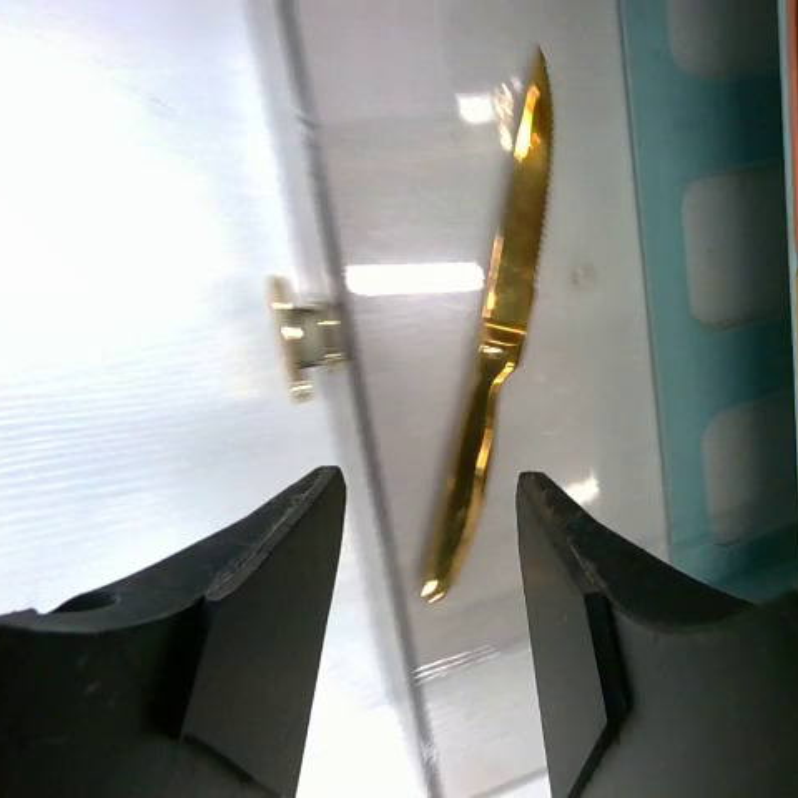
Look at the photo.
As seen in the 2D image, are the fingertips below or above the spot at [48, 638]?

In the 2D image, the fingertips are above the spot at [48, 638].

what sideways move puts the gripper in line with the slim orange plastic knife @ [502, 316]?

The off-center distance of the slim orange plastic knife @ [502, 316] from the gripper centerline is 24 millimeters to the right.

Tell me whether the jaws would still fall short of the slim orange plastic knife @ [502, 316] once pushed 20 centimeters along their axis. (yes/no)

No.

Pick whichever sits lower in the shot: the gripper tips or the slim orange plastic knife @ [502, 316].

In the shot, the gripper tips appear lower than the slim orange plastic knife @ [502, 316].

